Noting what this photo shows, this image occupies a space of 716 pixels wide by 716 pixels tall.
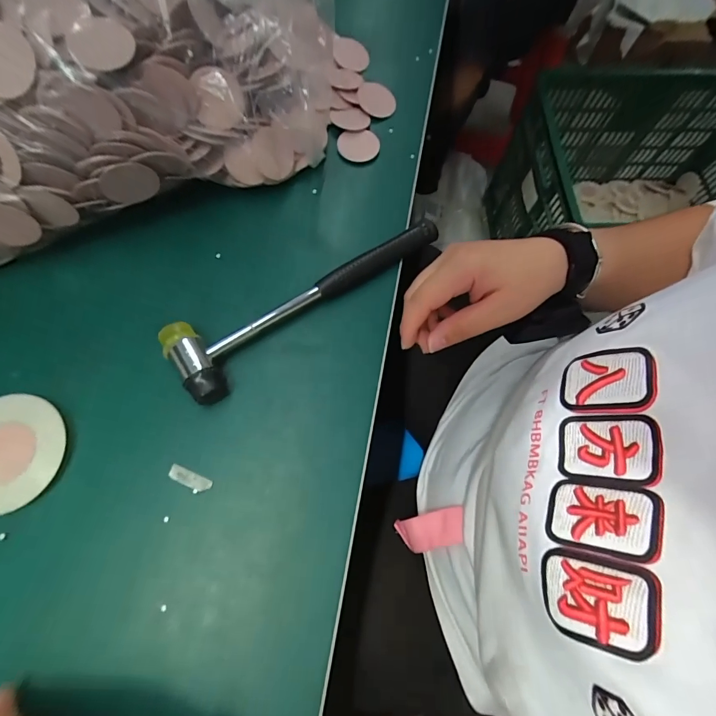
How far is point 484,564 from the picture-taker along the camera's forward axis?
304 mm

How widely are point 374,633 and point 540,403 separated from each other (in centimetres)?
34.2

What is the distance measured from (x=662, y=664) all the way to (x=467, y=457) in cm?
22.0

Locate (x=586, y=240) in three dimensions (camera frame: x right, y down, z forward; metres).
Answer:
(0.176, -0.091, 0.305)

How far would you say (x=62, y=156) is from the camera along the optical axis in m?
0.296

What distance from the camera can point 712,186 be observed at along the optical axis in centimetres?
114.6

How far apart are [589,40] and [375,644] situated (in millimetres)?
1194

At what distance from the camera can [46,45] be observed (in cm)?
26.4

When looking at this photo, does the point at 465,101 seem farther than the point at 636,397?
Yes

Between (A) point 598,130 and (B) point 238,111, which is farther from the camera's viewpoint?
(A) point 598,130

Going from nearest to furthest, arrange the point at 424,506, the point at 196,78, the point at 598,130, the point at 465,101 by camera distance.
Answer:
1. the point at 196,78
2. the point at 424,506
3. the point at 465,101
4. the point at 598,130

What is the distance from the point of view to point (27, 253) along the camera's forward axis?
359 millimetres

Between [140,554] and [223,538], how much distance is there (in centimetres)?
6.0

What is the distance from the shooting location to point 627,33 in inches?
48.43

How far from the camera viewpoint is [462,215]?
1098 mm

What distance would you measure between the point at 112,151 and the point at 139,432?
21.9 cm

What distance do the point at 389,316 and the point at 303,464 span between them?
15.3cm

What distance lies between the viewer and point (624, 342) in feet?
0.816

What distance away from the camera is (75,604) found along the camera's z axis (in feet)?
0.913

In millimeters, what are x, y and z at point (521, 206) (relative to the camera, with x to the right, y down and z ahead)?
(441, -408, 1068)

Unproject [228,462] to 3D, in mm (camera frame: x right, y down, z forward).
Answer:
(-103, 83, 314)

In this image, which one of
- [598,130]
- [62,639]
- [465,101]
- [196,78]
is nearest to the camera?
[62,639]

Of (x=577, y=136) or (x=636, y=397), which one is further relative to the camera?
(x=577, y=136)
